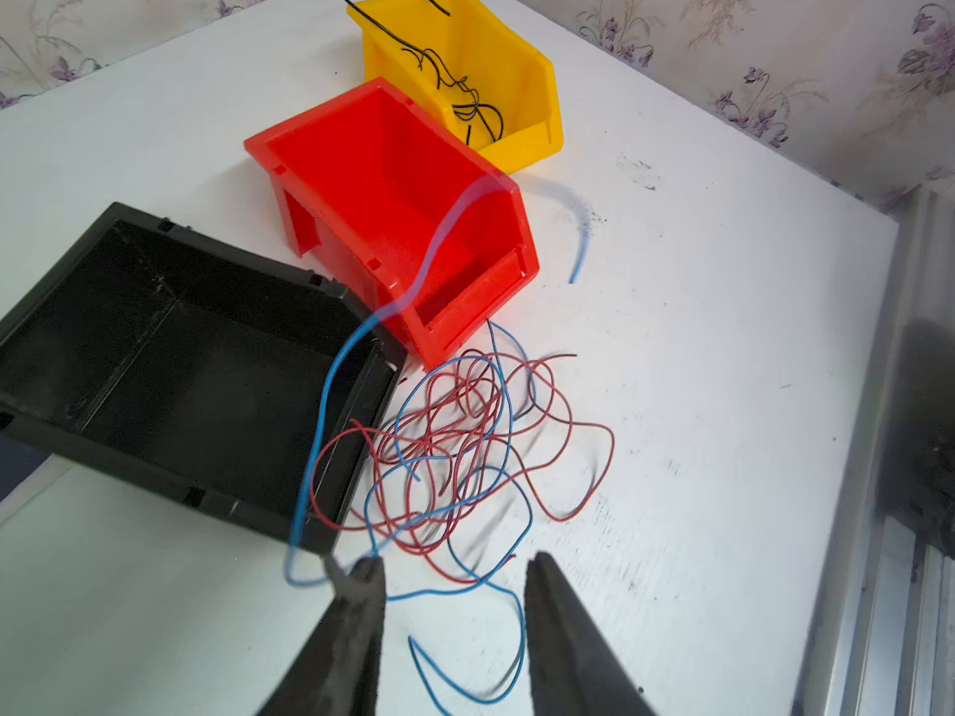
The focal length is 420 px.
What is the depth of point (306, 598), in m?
0.232
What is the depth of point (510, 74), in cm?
39.4
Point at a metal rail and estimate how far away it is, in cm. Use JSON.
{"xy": [932, 420], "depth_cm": 33.9}
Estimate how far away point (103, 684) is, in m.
0.204
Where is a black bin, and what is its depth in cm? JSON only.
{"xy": [156, 348], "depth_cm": 27.7}
